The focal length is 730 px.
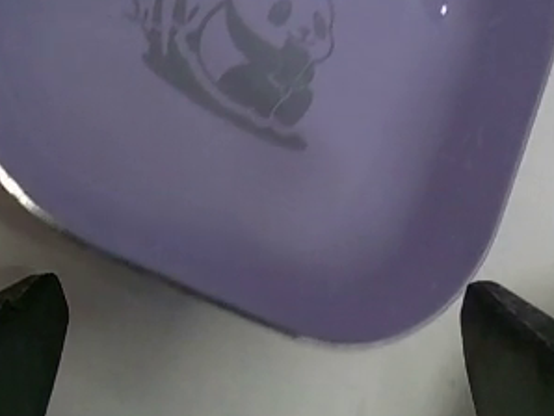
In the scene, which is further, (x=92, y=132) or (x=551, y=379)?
(x=92, y=132)

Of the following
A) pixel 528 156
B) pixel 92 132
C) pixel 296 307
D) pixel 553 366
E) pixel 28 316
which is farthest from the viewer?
pixel 528 156

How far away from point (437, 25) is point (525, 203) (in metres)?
0.075

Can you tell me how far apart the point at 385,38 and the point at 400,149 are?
0.033 metres

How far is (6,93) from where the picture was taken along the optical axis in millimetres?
157

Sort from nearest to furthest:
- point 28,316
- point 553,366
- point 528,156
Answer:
point 553,366
point 28,316
point 528,156

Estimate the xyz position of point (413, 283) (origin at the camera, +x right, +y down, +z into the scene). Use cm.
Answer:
(3.6, 2.0, 19.2)

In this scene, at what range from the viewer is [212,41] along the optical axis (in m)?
0.185

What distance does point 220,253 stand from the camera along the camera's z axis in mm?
187

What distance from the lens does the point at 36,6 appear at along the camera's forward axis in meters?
0.158

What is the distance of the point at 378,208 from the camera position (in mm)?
204

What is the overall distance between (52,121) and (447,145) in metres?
0.107

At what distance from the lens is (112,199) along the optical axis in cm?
17.2

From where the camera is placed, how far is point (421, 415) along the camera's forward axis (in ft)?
0.744

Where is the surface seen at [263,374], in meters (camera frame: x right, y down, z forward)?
(-0.004, 0.045, 0.196)

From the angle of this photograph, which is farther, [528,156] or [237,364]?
[528,156]

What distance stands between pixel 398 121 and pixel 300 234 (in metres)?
0.045

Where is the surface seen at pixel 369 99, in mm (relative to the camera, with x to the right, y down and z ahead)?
(26, -31, 208)

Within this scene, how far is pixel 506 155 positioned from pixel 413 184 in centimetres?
2.6

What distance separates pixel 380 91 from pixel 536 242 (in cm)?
8.8

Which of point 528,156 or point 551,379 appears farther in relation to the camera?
point 528,156

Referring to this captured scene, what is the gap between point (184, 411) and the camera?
18.4cm

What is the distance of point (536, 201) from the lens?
254 mm
